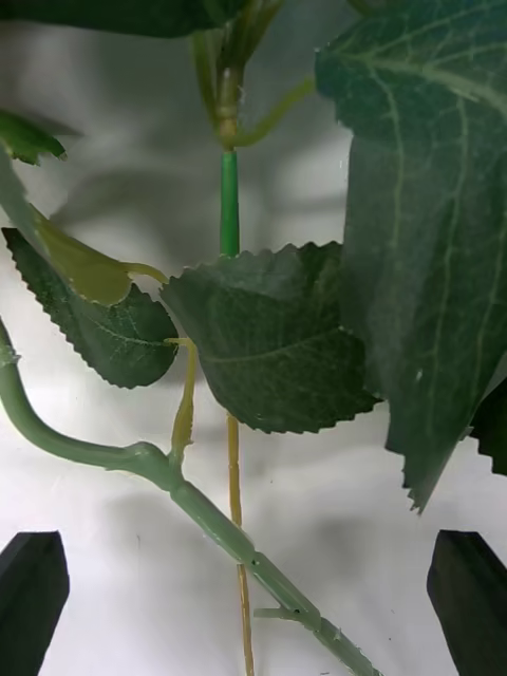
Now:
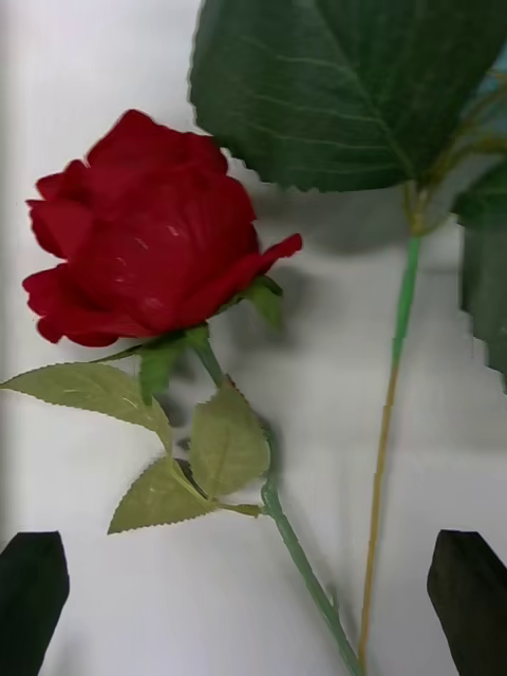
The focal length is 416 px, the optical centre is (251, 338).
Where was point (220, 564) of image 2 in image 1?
out of view
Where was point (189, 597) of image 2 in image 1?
out of view
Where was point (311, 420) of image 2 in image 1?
out of view
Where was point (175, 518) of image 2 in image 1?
out of view
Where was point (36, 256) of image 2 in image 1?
out of view
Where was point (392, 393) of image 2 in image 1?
out of view
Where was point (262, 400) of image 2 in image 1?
out of view
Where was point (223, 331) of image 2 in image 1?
out of view
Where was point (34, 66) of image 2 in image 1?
out of view
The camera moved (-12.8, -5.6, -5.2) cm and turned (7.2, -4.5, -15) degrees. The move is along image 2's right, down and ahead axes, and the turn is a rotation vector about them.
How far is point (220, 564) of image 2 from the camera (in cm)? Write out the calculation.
Match in image 1: out of view, so can't triangulate
Depth ~ 19.1 cm
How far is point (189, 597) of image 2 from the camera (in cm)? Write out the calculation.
Match in image 1: out of view, so can't triangulate
Depth ~ 19.6 cm
